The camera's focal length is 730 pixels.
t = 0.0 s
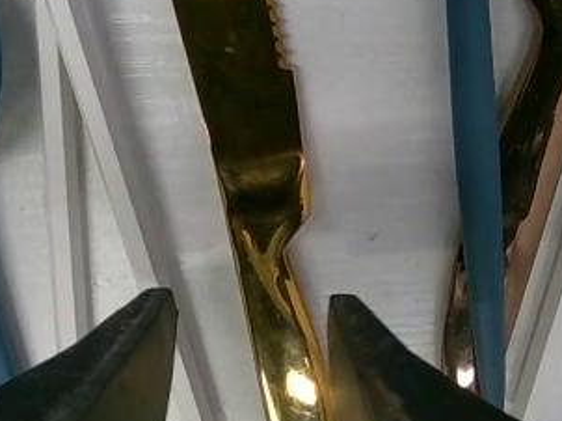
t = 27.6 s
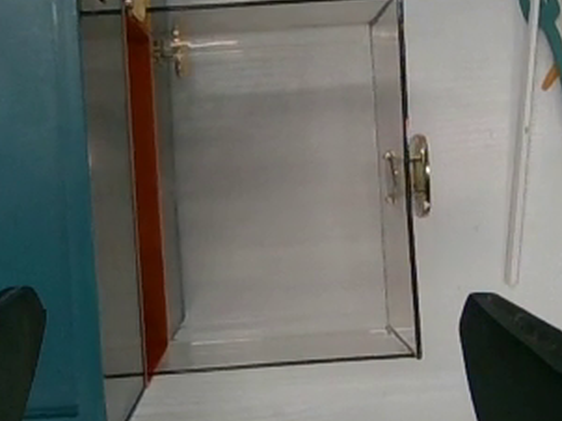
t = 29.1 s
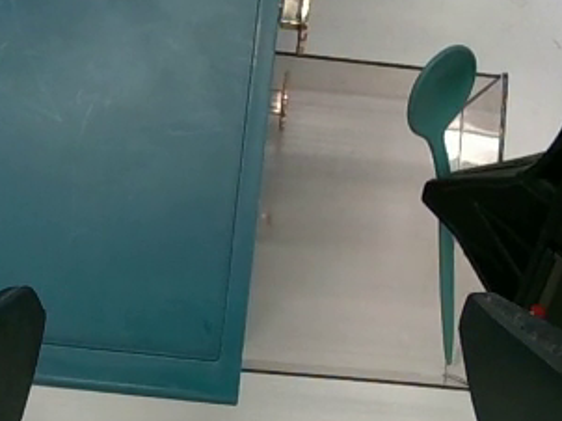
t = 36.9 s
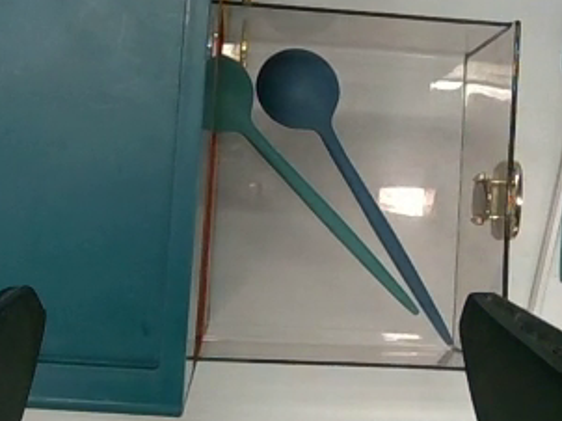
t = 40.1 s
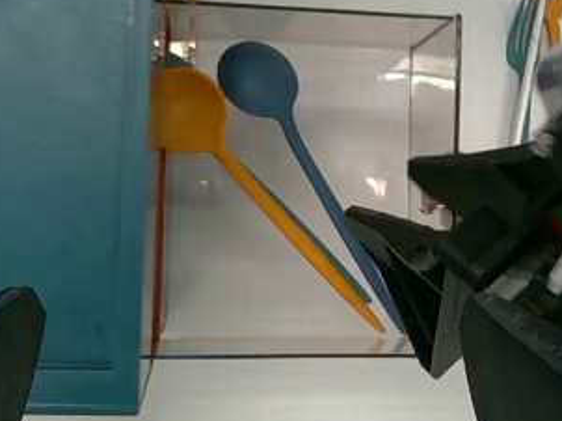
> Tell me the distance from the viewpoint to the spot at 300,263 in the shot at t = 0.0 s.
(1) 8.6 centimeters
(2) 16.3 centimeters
2
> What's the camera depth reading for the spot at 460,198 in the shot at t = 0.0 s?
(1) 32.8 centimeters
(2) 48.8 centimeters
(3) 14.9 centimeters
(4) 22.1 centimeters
3
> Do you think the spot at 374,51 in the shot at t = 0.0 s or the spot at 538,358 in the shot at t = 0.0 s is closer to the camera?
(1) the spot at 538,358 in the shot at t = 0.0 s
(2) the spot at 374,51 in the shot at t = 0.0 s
2
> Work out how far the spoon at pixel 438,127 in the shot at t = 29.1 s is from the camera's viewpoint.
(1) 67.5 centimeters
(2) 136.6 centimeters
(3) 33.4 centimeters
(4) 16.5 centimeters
3
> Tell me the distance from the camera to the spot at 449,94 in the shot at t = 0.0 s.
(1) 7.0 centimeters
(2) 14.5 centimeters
2
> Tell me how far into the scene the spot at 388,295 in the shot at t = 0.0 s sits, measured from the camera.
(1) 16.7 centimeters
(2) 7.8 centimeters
1
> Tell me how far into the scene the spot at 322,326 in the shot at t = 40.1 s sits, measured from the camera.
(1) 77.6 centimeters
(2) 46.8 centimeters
2
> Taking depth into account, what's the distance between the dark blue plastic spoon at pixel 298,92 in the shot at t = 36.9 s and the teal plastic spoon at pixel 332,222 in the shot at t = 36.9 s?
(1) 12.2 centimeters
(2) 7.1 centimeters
2
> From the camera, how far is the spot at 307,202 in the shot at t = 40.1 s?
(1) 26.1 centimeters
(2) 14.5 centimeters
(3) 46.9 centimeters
3
